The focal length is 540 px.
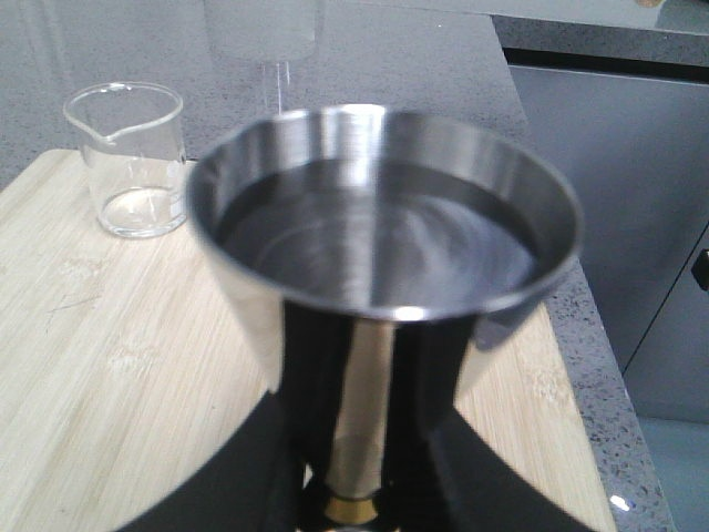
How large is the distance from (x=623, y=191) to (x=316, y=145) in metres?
0.809

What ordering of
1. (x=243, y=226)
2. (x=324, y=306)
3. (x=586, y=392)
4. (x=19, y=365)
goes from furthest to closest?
(x=586, y=392) → (x=19, y=365) → (x=243, y=226) → (x=324, y=306)

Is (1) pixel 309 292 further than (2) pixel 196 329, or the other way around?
(2) pixel 196 329

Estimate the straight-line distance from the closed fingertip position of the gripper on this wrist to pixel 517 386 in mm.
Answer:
118

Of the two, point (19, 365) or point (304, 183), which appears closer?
point (304, 183)

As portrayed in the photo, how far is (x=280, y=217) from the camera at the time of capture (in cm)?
9.9

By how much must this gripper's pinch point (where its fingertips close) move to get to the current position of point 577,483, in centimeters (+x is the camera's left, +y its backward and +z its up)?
(-7.4, -6.7, -4.7)

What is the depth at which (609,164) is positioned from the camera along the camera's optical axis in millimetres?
780

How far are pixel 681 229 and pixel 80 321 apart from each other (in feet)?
2.796

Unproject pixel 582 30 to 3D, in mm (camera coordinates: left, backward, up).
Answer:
(-280, -680, 263)

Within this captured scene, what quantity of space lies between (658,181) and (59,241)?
77.8 centimetres

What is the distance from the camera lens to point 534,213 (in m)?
0.091

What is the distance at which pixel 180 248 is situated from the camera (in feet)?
0.867

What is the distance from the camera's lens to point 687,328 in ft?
3.087

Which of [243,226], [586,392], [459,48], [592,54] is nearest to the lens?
[243,226]

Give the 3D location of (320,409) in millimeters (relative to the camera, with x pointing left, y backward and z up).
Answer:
(4, -69, -21)

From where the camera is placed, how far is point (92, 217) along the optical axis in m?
0.278

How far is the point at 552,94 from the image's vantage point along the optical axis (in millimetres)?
733

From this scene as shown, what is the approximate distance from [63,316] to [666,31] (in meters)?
0.726

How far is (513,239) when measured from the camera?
95 millimetres

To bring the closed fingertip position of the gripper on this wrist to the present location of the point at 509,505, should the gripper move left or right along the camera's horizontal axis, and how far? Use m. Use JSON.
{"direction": "right", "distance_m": 0.019}

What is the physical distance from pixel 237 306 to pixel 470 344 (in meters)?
0.028

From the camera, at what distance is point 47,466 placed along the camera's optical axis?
0.574ft

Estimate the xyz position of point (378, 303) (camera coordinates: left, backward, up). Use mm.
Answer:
(-5, -109, -12)

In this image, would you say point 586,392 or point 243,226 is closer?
point 243,226

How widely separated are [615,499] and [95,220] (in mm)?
259

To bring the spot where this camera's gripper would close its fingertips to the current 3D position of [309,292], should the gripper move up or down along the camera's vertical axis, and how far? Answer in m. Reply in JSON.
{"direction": "up", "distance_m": 0.024}
